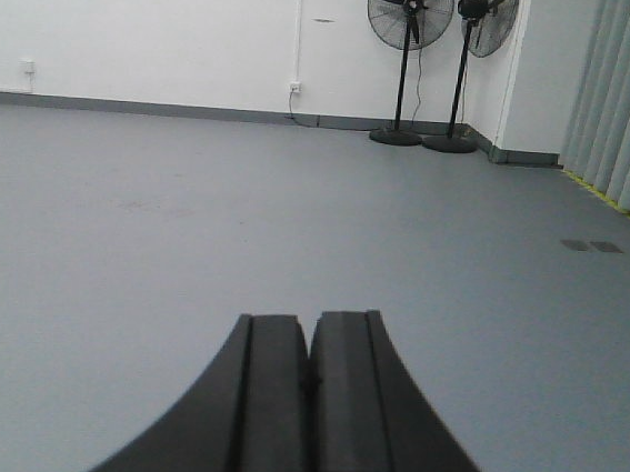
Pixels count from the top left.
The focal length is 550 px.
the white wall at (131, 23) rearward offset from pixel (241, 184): 3.2 ft
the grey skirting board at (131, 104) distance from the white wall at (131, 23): 1.9 ft
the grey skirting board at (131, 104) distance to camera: 13.5 ft
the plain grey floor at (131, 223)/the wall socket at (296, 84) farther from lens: the wall socket
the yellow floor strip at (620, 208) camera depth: 9.6 ft
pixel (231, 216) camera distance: 8.3 ft
